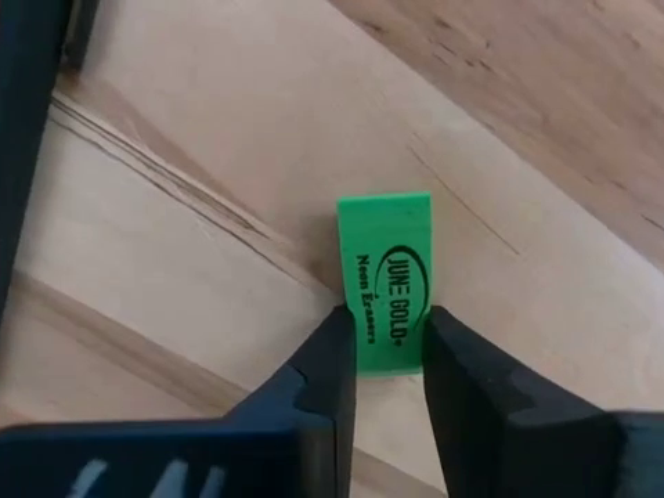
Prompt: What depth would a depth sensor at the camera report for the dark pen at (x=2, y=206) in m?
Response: 0.094 m

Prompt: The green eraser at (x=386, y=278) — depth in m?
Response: 0.092 m

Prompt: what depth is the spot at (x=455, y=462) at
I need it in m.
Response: 0.078 m

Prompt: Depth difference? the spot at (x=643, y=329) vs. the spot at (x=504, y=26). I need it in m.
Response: 0.024 m

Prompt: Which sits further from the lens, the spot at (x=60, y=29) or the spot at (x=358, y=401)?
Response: the spot at (x=358, y=401)

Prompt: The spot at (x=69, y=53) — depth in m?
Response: 0.084 m

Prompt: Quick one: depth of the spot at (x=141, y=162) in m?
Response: 0.092 m

